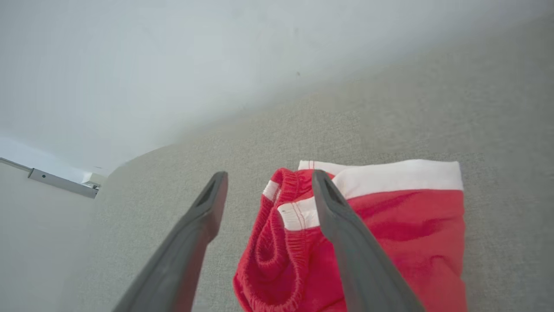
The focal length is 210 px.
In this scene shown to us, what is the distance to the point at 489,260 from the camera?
5.50 inches

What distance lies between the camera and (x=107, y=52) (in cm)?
35.9

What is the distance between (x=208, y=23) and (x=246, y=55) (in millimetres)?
78

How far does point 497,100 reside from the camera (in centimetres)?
20.3

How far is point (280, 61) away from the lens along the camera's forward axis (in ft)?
1.315

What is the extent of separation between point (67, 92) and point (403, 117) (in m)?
0.609

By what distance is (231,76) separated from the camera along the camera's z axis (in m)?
0.418

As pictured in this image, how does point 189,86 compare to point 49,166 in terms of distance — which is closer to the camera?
point 189,86

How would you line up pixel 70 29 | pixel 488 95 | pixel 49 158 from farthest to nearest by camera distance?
pixel 49 158
pixel 70 29
pixel 488 95

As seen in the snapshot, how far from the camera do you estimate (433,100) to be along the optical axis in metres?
0.228

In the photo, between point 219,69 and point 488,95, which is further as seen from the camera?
point 219,69

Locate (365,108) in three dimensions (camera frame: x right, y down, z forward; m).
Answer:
(0.105, -0.078, 0.253)

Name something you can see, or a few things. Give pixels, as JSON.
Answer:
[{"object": "garment", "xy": [411, 225]}]

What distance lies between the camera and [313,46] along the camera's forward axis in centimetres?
38.2

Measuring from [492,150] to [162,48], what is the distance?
1.565ft

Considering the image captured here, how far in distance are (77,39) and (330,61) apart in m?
0.449

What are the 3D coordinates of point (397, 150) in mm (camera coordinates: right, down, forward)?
(116, -22, 206)

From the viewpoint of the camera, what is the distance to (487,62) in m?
0.228
